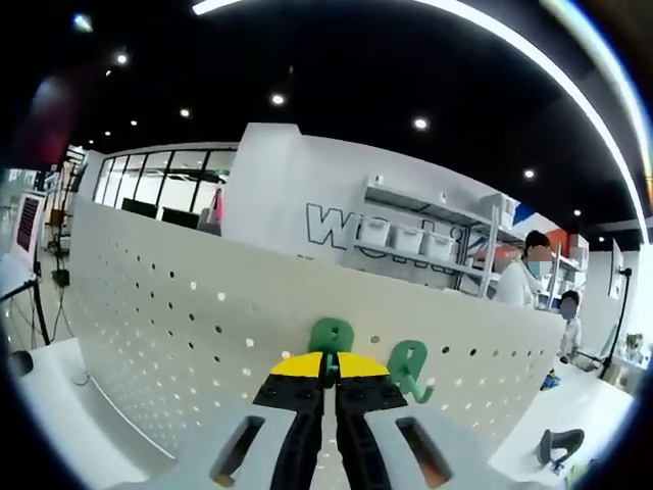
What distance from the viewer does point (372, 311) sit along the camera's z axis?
0.403ft

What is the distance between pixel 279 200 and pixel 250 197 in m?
0.360

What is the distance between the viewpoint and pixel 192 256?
0.431 ft

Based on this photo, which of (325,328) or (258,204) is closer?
(325,328)

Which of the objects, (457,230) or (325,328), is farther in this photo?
(457,230)

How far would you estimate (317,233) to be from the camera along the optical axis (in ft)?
8.379

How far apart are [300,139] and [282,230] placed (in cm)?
125.4

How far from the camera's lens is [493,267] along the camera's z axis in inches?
85.53

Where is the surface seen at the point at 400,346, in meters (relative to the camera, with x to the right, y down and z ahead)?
(0.044, 0.059, 0.121)

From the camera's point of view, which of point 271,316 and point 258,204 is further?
point 258,204

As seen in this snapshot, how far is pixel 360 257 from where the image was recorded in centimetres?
247.8

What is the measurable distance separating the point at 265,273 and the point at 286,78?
9.227ft

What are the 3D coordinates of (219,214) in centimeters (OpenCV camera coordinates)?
(-131.0, -45.0, 230.5)

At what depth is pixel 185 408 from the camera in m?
0.137

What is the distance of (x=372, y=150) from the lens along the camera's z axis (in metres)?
2.537

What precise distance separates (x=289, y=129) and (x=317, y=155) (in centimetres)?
52.2

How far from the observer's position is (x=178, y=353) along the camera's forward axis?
13.4cm
